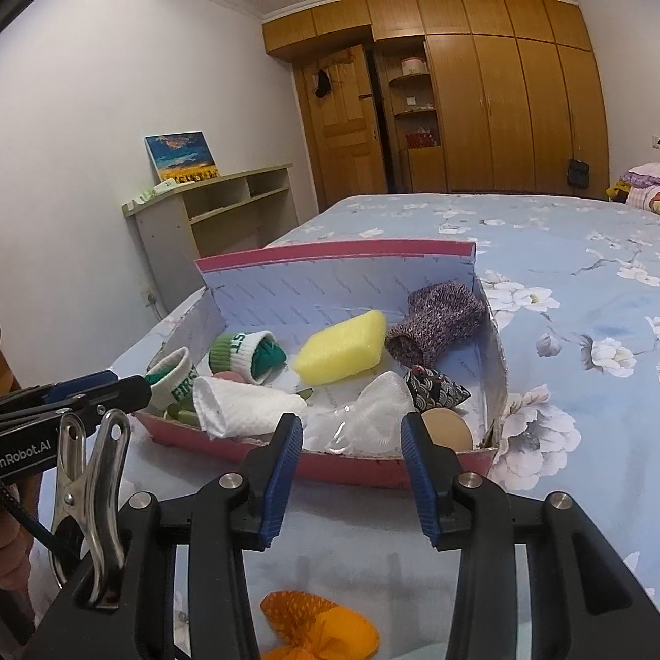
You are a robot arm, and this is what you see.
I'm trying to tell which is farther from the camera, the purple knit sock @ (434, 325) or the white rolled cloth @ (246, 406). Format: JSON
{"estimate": "purple knit sock"}
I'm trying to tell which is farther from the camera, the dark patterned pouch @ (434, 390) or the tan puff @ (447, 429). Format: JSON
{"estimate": "dark patterned pouch"}
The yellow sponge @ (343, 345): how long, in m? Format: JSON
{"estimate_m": 0.077}
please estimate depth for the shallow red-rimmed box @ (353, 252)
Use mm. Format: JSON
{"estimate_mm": 258}
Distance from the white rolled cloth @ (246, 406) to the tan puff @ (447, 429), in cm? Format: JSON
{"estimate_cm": 11.8}
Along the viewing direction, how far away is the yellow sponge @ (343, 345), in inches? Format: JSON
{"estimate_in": 9.0}
